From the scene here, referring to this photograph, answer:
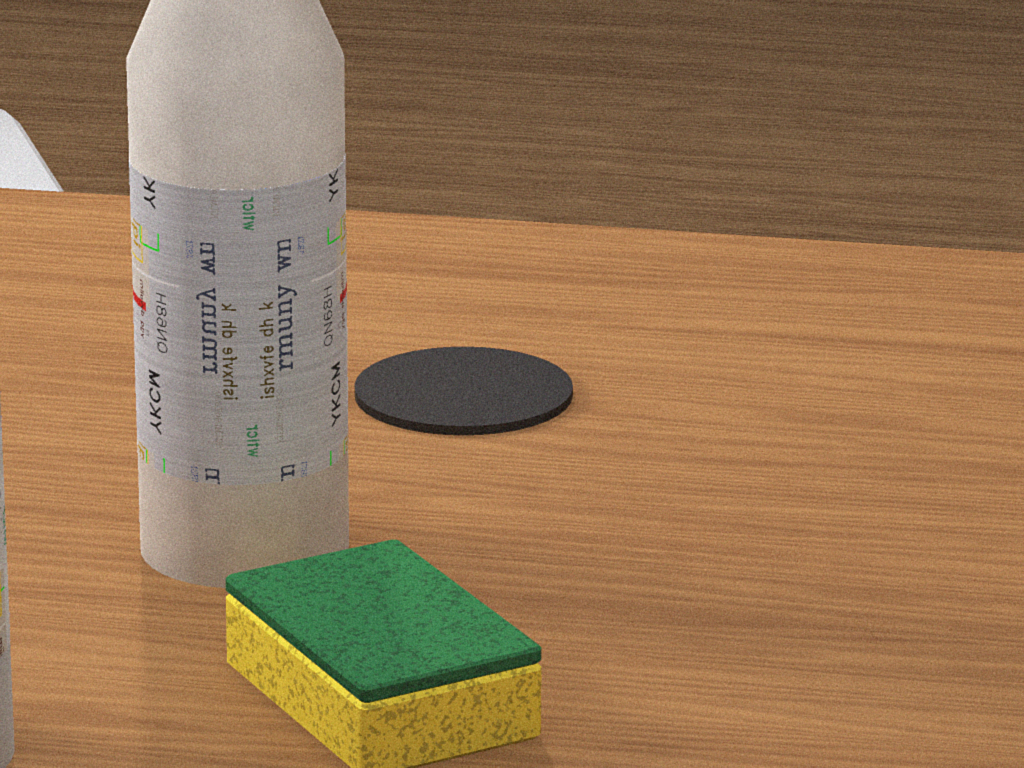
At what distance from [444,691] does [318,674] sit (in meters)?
0.043

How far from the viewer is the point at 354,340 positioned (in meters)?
1.806

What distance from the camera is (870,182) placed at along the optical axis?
13.676 ft

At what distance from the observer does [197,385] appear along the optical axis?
5.077ft

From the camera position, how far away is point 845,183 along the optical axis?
4165mm

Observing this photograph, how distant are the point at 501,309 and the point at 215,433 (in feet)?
1.016

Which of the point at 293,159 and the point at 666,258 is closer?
the point at 293,159

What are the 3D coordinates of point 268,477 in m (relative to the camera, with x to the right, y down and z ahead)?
(-0.086, 0.033, 1.559)

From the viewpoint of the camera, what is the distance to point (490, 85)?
4448 millimetres

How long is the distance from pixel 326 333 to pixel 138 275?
0.227 ft

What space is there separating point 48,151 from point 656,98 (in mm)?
616

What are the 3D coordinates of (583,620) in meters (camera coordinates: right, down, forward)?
(0.025, 0.083, 1.549)

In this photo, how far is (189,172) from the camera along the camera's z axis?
4.985ft

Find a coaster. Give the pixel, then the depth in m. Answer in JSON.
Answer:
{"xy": [463, 390], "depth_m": 1.744}

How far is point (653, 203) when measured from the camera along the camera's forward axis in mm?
4109

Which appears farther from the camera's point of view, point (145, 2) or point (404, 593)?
point (145, 2)

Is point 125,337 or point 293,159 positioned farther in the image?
point 125,337

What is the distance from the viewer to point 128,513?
5.369ft
